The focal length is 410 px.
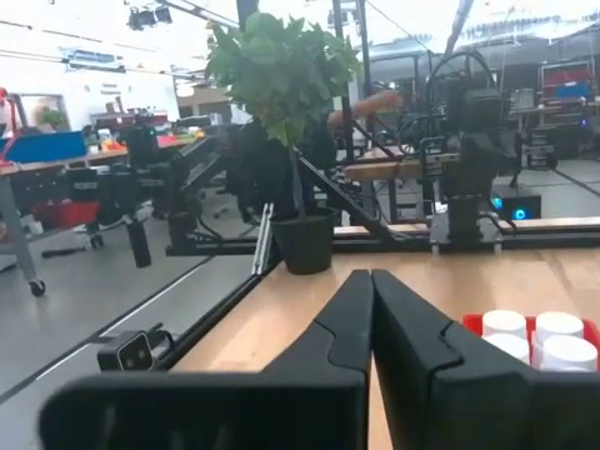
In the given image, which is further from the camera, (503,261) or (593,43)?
(593,43)

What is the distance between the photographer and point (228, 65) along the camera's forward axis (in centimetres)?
58.8

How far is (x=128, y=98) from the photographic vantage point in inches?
173.75

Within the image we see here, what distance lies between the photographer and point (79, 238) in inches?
168.95

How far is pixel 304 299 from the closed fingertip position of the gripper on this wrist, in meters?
0.514

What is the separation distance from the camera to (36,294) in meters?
3.181

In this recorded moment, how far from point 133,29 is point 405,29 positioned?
9.213ft

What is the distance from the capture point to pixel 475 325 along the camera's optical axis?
0.367 m

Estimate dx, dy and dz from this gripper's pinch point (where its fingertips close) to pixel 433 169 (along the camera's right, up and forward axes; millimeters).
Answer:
(168, 97, 451)

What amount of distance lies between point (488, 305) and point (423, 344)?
19.87 inches

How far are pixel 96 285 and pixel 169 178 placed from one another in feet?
8.834

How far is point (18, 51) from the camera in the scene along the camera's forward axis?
383.4 cm

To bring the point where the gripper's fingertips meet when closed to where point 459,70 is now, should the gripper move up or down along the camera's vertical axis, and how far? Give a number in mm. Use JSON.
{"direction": "up", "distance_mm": 249}

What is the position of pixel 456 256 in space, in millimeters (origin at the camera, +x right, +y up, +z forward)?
(275, -56, 690)

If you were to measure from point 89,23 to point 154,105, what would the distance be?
3.063ft

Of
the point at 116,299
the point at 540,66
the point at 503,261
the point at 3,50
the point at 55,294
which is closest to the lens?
the point at 503,261

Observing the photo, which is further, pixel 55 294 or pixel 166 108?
pixel 166 108

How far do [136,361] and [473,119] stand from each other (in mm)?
522

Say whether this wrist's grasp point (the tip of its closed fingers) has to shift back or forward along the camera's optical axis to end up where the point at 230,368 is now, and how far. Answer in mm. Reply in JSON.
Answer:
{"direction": "forward", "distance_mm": 352}

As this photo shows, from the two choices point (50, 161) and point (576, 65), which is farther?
point (576, 65)

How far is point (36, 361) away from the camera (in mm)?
2196

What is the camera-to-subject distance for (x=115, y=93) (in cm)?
436.7

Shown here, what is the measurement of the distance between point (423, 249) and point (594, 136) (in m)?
4.584

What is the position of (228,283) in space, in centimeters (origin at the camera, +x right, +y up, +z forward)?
(-13.2, -10.8, 77.4)

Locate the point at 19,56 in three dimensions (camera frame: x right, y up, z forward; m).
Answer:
(-2.500, 1.506, 3.839)

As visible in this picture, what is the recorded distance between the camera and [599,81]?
13.082 feet

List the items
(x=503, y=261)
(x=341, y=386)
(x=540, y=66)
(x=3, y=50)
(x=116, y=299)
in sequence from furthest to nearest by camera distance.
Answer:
(x=540, y=66)
(x=3, y=50)
(x=116, y=299)
(x=503, y=261)
(x=341, y=386)
